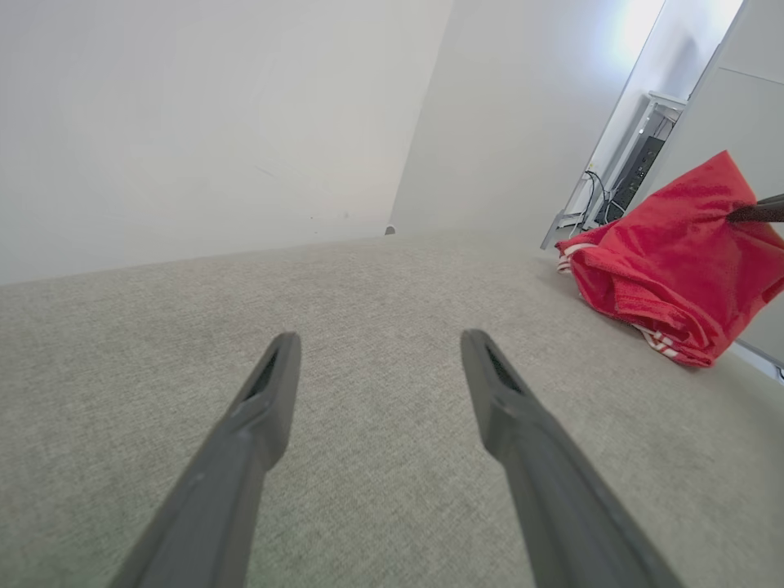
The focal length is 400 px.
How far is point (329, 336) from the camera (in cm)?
23.9
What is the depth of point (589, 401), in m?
0.250
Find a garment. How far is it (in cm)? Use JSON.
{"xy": [681, 272], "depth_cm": 38.7}
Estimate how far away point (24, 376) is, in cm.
17.1
